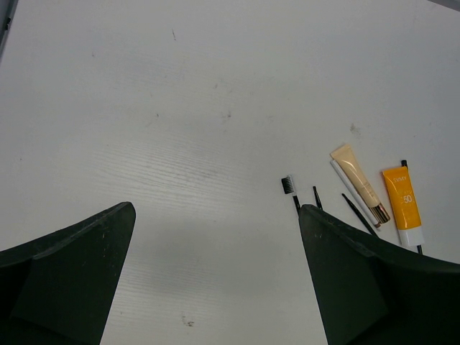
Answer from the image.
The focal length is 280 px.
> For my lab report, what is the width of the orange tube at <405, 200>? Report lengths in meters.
0.036m.
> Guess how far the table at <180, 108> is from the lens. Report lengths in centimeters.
37.2cm.
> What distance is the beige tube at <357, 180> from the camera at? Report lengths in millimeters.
400mm.
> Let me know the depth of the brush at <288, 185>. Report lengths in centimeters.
38.8cm.
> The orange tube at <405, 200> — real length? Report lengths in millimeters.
118mm.
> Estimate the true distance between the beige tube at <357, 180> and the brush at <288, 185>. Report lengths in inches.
4.0in.
